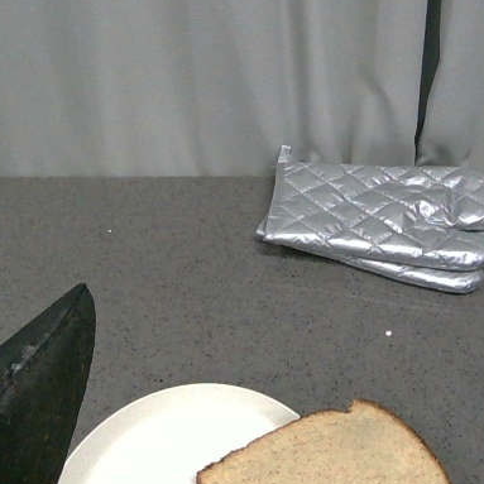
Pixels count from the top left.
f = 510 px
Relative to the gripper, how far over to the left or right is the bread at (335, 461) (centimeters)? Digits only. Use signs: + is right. +4.1
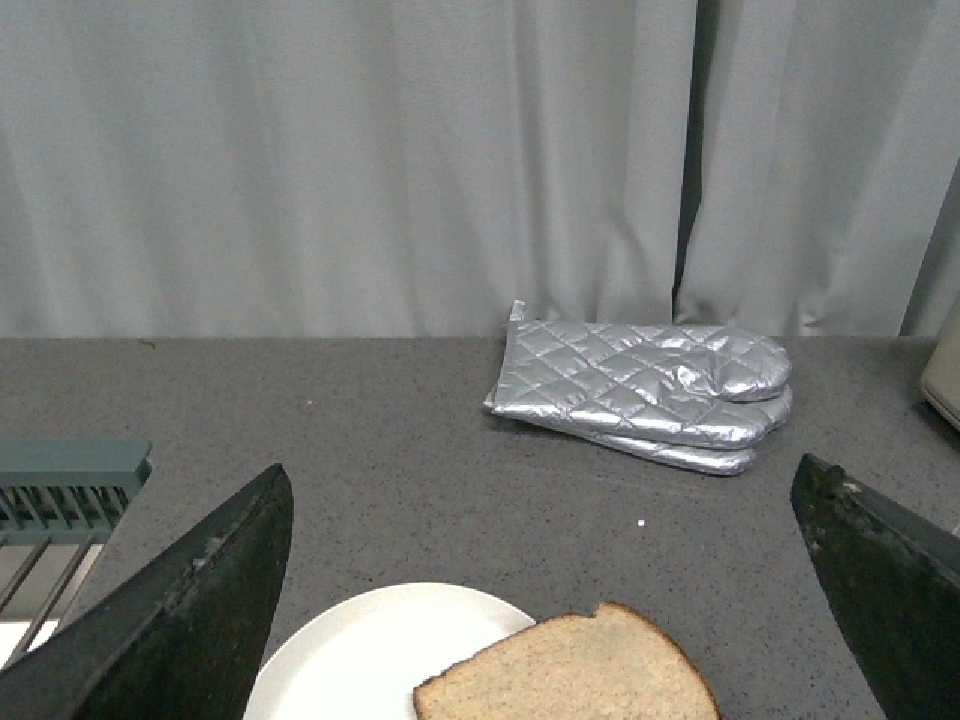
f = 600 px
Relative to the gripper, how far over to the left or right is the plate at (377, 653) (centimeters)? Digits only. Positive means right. -7.0
